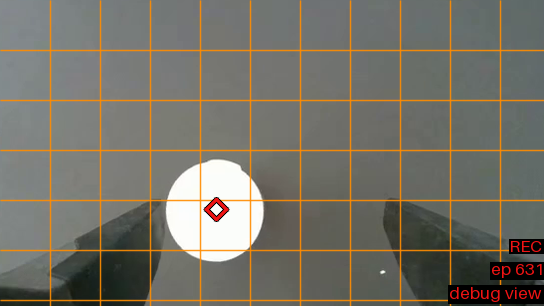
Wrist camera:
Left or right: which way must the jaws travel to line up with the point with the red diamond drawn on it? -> left
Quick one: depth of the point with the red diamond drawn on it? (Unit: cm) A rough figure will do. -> 16 cm
